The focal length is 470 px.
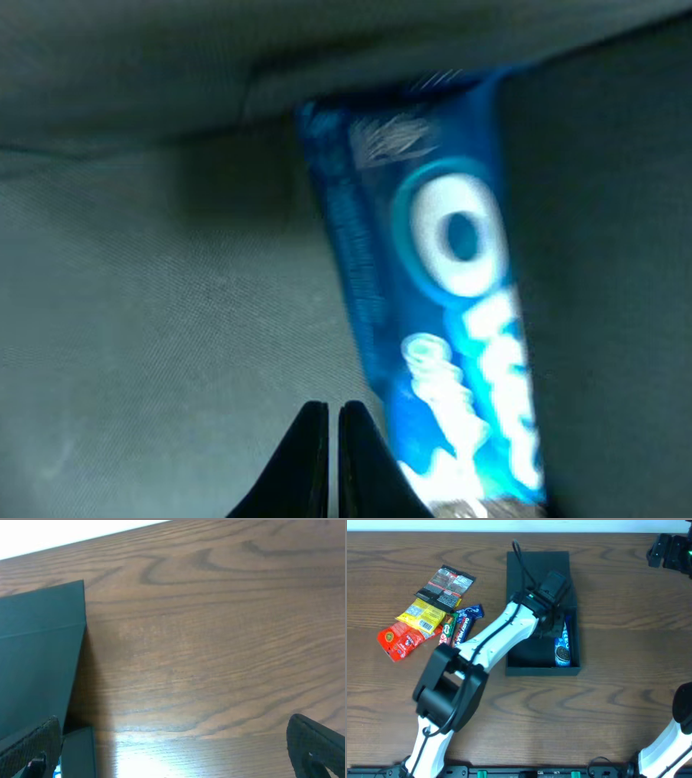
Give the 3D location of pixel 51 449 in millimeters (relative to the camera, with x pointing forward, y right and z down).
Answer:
(136, -89, 57)

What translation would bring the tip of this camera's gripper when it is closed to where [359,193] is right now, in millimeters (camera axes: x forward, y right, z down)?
(23, 8, -50)

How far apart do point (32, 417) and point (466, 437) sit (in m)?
0.12

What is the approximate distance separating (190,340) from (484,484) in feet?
0.31

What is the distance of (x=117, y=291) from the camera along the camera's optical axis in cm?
13.3

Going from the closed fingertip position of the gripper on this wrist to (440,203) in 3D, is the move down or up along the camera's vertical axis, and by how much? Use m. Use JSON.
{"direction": "up", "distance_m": 0.047}

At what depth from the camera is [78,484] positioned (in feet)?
0.46

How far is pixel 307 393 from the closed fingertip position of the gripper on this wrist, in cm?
6.0

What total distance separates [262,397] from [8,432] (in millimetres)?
75

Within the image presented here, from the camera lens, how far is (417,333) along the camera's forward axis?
119 mm

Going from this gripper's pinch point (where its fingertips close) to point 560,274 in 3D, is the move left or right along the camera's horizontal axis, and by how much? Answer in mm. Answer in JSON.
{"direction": "right", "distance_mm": 70}

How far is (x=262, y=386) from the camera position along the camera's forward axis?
15.0 centimetres

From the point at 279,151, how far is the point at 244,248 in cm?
3.0

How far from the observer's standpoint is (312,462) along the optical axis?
6.8cm

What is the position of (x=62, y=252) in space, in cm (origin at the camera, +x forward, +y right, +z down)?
(12.7, -7.9, -0.2)

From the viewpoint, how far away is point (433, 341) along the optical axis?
0.390ft

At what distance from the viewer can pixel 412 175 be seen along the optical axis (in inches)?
4.47

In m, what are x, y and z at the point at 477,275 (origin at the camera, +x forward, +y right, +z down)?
(0.116, 0.032, 0.004)

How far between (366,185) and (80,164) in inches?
3.07

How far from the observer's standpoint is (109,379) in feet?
0.45

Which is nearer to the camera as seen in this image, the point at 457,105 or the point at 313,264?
the point at 457,105

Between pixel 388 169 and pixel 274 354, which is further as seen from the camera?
pixel 274 354

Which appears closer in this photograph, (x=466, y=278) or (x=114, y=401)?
(x=466, y=278)

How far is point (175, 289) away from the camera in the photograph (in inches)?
5.39

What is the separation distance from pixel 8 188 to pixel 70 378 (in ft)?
0.18
